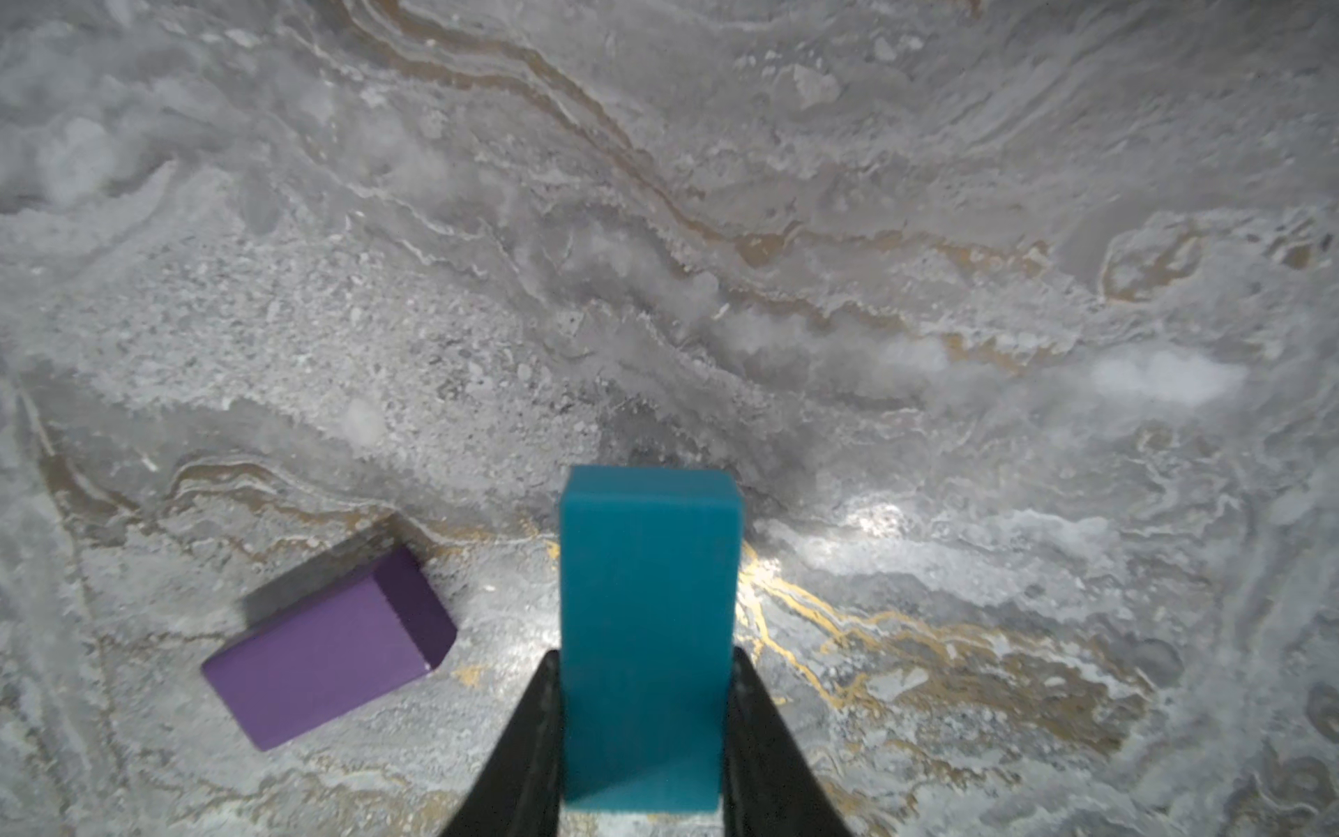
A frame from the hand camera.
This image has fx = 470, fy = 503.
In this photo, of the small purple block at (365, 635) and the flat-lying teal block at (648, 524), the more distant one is the small purple block.
